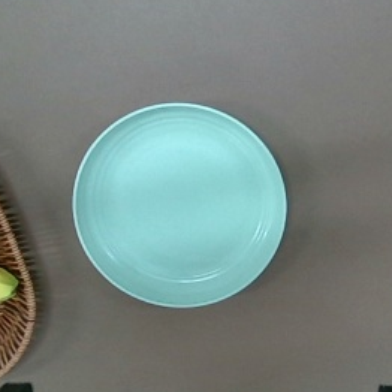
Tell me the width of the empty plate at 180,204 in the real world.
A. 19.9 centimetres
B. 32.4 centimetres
A. 19.9 centimetres

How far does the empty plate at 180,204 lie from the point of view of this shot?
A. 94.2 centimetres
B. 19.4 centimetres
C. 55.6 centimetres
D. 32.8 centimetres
C. 55.6 centimetres

